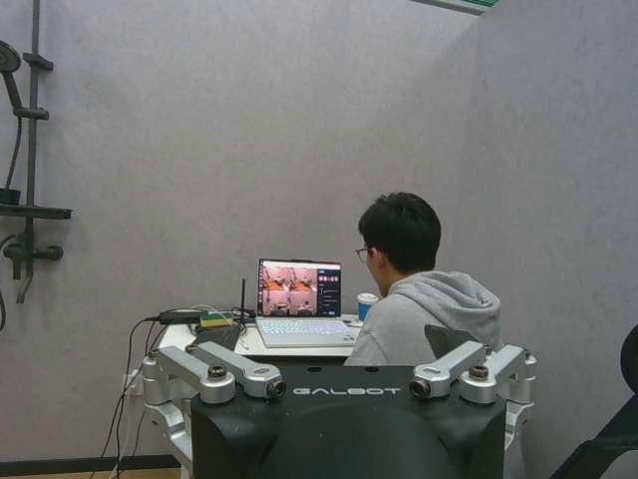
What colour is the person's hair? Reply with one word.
Black

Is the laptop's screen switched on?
Yes, it's on.

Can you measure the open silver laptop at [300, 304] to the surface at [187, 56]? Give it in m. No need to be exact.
Roughly 1.1 metres.

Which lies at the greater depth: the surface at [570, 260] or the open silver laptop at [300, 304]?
The open silver laptop at [300, 304].

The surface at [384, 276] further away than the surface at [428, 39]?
No.

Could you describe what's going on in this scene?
A person in a hooded top sits at a small white table, facing away from the camera, with an open laptop and a cup nearby. A black and silver robot body marked GALBOT fills the foreground. The walls are plain grey, and a shower fixture is mounted on the left.

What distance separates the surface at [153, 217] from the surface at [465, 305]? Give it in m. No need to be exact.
Roughly 1.3 metres.

